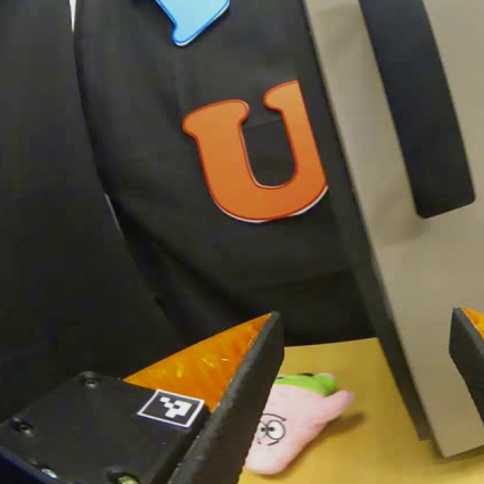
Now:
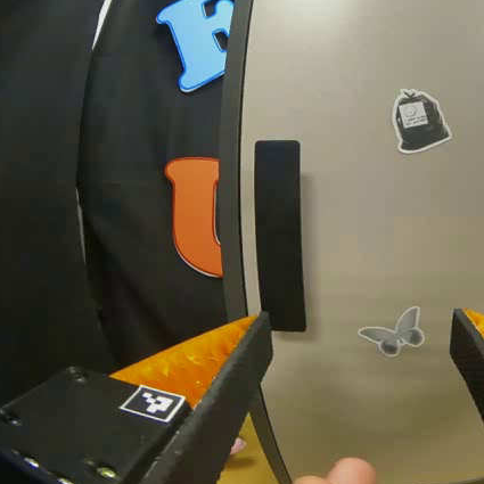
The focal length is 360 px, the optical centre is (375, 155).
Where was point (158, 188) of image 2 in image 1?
[182, 148]
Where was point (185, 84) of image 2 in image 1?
[179, 39]
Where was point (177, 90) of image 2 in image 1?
[173, 47]
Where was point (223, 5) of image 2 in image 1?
out of view
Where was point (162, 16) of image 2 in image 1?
out of view
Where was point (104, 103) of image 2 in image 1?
[100, 82]
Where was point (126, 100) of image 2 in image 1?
[124, 72]
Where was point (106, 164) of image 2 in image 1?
[120, 141]
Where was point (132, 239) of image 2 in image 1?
[170, 209]
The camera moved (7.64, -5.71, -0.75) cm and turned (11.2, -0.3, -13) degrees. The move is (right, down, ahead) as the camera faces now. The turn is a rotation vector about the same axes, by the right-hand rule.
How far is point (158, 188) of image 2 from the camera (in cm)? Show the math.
In image 1: (182, 148)
Lens distortion: too large to triangulate
Estimated depth ≈ 69.5 cm
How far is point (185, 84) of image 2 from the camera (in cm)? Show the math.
In image 1: (179, 39)
Lens distortion: too large to triangulate
Estimated depth ≈ 75.1 cm
